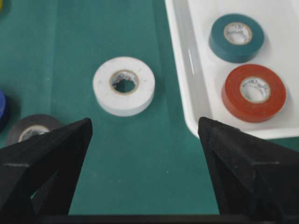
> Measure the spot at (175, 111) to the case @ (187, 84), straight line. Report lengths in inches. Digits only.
1.8
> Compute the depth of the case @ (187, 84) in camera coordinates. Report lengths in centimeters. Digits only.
34.2
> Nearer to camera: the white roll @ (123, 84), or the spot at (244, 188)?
spot at (244, 188)
